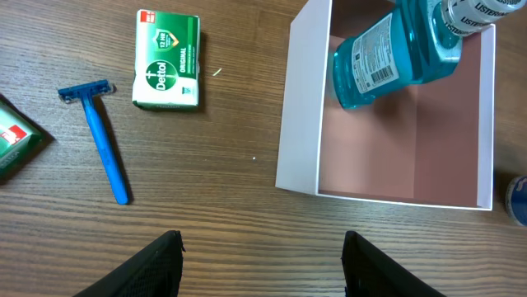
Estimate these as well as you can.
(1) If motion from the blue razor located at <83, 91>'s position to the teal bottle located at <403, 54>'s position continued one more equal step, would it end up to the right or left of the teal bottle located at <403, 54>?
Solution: right
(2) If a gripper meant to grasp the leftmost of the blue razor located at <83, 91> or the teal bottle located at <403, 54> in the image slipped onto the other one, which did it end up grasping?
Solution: the teal bottle
